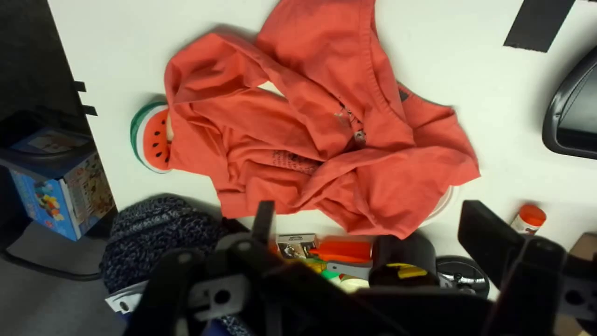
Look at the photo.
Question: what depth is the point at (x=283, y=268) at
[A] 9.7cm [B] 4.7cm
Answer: A

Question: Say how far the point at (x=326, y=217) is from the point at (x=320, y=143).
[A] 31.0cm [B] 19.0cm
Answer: B

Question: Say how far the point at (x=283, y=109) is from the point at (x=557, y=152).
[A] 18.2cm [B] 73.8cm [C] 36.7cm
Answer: C

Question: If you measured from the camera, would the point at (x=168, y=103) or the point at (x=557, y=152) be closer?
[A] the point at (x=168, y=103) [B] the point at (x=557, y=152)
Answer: B

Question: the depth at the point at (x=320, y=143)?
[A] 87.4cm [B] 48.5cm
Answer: B

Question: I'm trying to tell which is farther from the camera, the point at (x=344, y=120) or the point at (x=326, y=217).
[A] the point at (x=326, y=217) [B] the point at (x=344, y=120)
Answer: A

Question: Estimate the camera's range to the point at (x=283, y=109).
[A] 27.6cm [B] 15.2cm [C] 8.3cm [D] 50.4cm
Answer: D

